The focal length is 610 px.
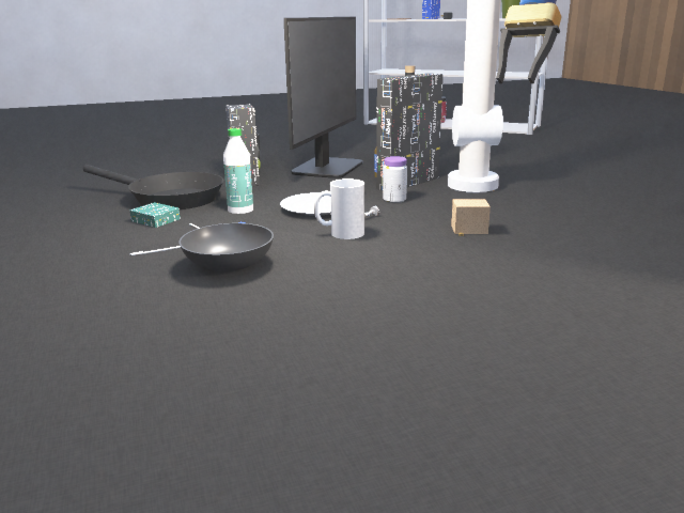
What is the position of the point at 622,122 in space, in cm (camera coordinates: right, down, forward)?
(120.2, -57.5, 261.2)

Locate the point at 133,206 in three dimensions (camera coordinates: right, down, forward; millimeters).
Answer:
(-528, -126, 1545)

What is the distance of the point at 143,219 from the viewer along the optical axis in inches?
55.24

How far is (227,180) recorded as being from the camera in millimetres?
1460

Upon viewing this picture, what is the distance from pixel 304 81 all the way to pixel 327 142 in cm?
27.5

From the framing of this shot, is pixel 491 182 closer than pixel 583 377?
No

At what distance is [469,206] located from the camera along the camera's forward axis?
1294 millimetres

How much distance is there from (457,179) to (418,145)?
14.5 cm

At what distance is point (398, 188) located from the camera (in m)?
1.523

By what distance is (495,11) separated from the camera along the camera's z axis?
149.0cm

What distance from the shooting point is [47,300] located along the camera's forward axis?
3.401ft

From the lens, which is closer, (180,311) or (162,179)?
(180,311)

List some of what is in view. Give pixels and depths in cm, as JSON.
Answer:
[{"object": "bowl", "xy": [227, 243], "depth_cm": 123.3}, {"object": "box", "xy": [470, 216], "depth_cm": 130.1}, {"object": "pan", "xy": [168, 186], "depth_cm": 167.6}]

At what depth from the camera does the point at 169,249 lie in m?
1.255

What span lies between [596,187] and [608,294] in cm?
71.4

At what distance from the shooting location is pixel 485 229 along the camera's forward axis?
4.300ft

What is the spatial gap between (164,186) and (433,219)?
0.751m

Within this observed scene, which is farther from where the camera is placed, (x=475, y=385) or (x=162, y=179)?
(x=162, y=179)
